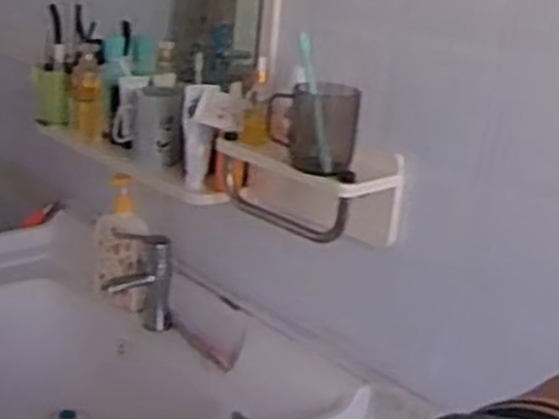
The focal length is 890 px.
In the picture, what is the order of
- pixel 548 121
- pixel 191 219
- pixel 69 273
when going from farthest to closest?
pixel 69 273 → pixel 191 219 → pixel 548 121

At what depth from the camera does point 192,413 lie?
4.292ft

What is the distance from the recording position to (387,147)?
1.11m

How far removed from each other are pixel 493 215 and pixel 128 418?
0.64 meters

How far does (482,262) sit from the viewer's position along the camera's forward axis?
107.2 cm

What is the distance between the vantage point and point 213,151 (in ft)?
4.10

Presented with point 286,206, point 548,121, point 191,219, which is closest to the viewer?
point 548,121

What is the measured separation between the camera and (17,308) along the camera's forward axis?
4.958 ft

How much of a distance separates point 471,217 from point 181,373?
0.53 metres

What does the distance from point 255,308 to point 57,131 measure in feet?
1.53

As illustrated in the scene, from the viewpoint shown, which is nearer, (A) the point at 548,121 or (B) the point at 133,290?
(A) the point at 548,121

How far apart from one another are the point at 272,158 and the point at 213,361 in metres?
0.34

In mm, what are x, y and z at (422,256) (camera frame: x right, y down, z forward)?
(179, 58, 1131)

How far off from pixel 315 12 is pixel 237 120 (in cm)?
17.6

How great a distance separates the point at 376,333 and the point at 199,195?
318 millimetres

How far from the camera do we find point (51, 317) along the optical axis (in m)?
1.49

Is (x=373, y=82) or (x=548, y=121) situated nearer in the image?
(x=548, y=121)

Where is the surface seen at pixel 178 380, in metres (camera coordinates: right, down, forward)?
(-0.154, 0.260, 1.357)

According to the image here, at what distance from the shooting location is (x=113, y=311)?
1.44 meters

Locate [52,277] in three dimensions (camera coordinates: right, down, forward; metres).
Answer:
(-0.399, 0.120, 1.552)

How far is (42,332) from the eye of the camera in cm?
146.2

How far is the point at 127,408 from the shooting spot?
1.36 metres

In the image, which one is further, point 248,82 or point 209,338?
point 209,338
